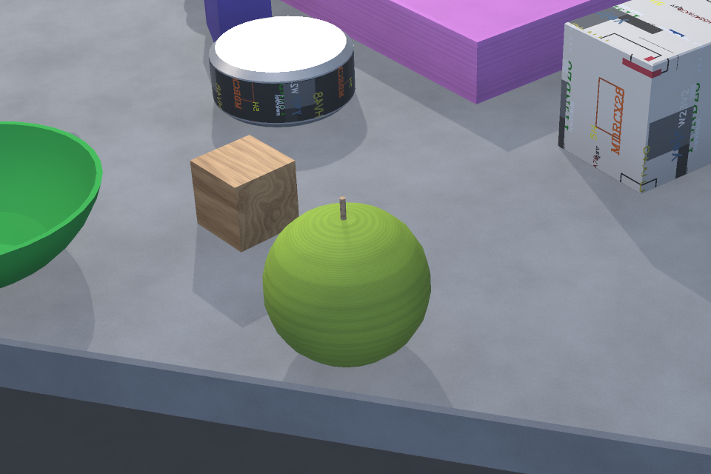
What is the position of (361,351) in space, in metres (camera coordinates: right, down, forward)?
(0.003, 0.047, 0.552)

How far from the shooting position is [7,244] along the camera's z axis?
666 mm

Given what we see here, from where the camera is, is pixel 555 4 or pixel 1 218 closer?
pixel 1 218

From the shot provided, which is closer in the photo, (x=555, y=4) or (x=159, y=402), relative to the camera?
(x=159, y=402)

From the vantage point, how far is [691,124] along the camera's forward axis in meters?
0.688

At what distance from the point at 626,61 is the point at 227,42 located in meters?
0.242

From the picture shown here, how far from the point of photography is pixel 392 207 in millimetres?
690

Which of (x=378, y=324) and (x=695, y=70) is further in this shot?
(x=695, y=70)

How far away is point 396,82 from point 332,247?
284mm

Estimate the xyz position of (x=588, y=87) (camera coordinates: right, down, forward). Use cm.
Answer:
(12.2, -7.8, 69.7)

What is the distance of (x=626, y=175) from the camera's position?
695mm

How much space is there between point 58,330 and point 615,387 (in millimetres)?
251

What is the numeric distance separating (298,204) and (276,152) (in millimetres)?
28

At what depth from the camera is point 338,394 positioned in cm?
56.7

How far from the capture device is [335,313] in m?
0.541

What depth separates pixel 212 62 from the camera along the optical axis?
0.769m

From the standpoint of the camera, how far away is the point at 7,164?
0.697 meters
